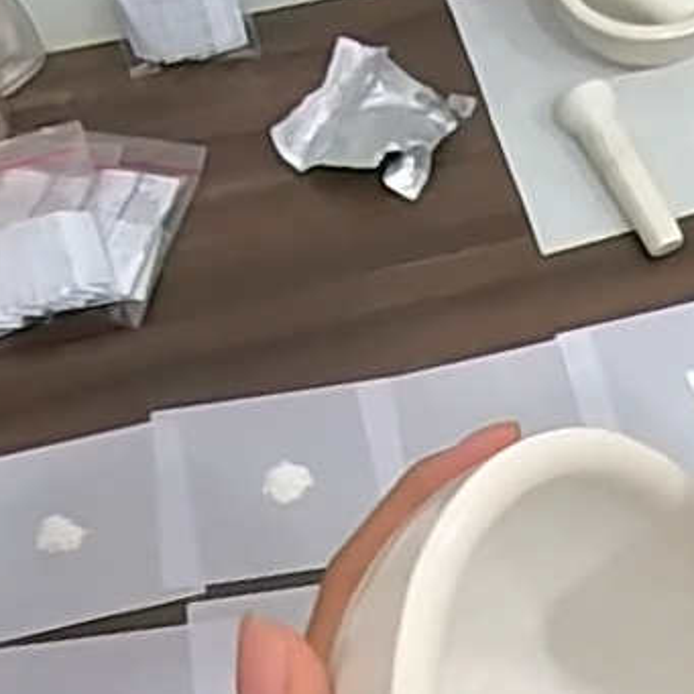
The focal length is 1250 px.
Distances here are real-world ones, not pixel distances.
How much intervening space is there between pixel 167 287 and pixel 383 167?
4.67 inches

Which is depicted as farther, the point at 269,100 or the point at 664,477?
the point at 269,100

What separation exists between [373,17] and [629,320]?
0.734ft

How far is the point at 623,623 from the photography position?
248mm

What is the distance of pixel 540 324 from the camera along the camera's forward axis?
57.2 centimetres

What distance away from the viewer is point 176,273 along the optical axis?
60.1cm

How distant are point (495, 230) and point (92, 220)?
0.19 m

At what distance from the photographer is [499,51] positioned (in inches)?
25.14

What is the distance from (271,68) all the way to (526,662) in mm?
467

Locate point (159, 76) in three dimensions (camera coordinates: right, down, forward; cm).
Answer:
(-9.8, -14.2, 66.0)

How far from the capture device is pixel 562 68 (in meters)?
0.63

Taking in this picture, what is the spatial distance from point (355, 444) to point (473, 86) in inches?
7.88

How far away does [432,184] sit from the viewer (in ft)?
2.02

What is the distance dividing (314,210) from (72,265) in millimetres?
118

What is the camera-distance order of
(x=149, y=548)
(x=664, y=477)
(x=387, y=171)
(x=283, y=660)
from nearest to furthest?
(x=283, y=660), (x=664, y=477), (x=149, y=548), (x=387, y=171)

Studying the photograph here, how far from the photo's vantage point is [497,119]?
62.1cm

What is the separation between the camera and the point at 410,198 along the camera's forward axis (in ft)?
2.01

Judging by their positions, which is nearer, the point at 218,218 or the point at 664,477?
the point at 664,477

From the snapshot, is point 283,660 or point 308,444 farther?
point 308,444

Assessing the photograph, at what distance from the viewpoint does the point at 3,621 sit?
1.772 feet

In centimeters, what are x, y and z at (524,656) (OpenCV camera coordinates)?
(3.4, 6.0, 23.8)

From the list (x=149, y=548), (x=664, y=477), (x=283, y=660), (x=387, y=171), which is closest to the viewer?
(x=283, y=660)

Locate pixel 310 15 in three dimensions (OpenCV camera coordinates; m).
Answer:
(-0.020, -0.179, 0.676)
